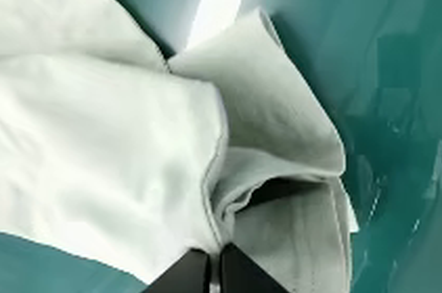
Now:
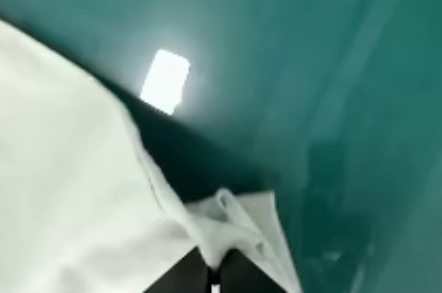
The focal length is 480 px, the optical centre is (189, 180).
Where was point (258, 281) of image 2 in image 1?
on the gripper
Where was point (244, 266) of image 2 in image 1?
on the gripper
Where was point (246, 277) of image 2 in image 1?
on the gripper
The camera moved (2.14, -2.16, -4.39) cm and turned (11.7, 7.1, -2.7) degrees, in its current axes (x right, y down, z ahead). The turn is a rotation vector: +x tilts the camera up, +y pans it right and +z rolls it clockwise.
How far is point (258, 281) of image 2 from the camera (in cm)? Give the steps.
In image 1: it moves with the camera, so can't triangulate
Estimated depth ≈ 12.9 cm
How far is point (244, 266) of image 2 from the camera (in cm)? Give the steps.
In image 1: it moves with the camera, so can't triangulate
Estimated depth ≈ 14.1 cm
